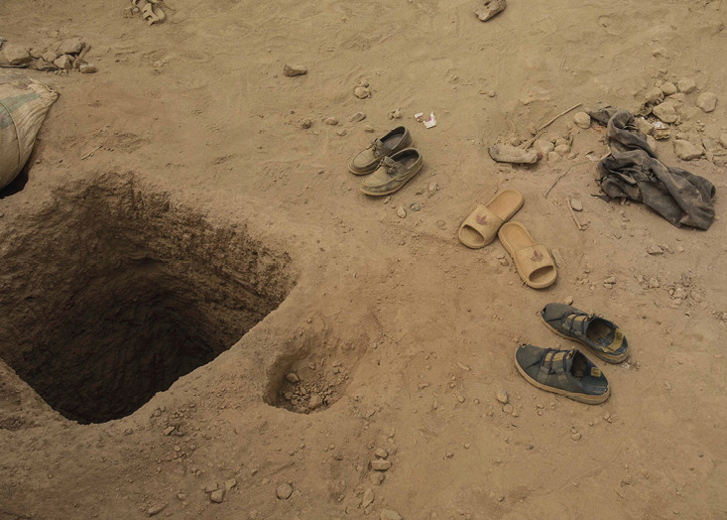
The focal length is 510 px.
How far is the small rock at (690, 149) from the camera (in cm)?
377.7
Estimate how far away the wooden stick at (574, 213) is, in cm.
345.9
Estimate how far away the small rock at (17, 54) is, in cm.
456.6
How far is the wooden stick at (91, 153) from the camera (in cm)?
395.5
